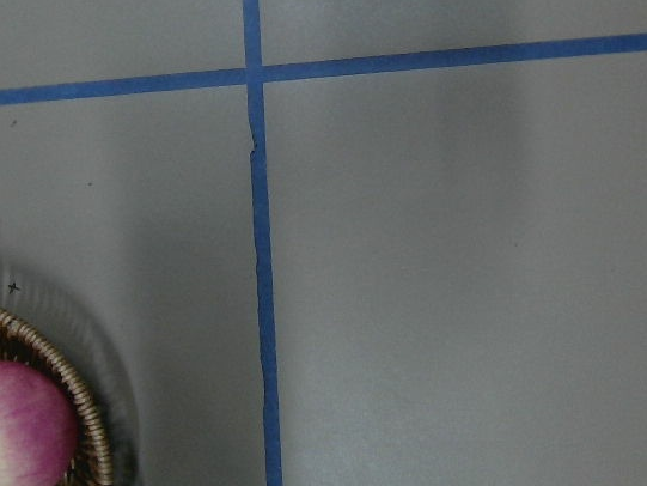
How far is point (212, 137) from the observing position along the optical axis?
34.1 cm

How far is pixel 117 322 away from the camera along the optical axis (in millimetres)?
347

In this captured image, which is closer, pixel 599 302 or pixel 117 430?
pixel 599 302

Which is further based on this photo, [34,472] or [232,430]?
[232,430]

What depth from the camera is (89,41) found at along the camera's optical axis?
346 mm

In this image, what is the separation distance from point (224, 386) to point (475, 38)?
25.8 cm

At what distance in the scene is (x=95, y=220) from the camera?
1.140 feet

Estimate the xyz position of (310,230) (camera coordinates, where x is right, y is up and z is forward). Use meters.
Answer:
(-0.008, 0.008, 0.337)

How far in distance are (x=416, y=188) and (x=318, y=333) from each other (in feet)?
0.35

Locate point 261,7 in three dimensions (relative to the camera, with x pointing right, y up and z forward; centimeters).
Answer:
(-3.8, 14.3, 33.7)

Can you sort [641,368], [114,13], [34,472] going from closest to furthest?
[34,472] → [641,368] → [114,13]

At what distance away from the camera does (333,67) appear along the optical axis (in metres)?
0.33

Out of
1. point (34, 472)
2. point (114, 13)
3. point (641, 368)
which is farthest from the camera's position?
point (114, 13)

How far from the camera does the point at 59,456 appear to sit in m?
0.30

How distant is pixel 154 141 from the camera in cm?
34.4

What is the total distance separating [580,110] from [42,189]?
33.2 cm

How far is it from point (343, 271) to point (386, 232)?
0.04 m

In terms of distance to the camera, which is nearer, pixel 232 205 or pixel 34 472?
pixel 34 472

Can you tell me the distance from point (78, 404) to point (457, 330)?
221mm

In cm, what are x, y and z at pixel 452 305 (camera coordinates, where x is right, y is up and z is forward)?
(7.7, -3.7, 33.1)

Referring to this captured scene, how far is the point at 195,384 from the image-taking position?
34.4 cm

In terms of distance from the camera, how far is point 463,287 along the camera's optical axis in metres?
0.33
